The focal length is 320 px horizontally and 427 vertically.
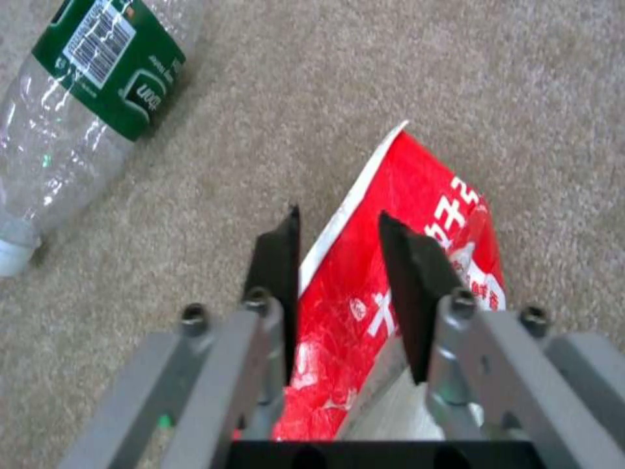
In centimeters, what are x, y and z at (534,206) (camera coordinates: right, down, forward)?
(11.6, -1.1, 16.6)

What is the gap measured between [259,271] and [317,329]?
0.213ft

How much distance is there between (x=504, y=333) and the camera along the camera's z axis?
0.068 meters

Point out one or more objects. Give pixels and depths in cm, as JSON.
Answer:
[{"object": "packet", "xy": [351, 273], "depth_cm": 15.5}]

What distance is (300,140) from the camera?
19.7cm

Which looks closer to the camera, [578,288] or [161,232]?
[578,288]

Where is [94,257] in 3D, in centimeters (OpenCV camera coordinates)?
(-13.9, 1.1, 20.1)

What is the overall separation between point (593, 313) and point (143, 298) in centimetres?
23.8

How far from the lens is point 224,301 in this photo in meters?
0.180

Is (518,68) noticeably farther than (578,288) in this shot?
Yes

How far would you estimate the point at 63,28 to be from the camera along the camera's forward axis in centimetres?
16.3

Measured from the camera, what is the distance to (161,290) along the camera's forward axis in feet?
0.617

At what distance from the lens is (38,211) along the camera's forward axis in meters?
0.189

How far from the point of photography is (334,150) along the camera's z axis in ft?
0.630

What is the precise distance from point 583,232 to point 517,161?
40mm

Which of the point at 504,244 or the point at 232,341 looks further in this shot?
the point at 504,244

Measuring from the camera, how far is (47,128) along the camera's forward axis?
0.567ft

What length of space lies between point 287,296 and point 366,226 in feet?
0.269
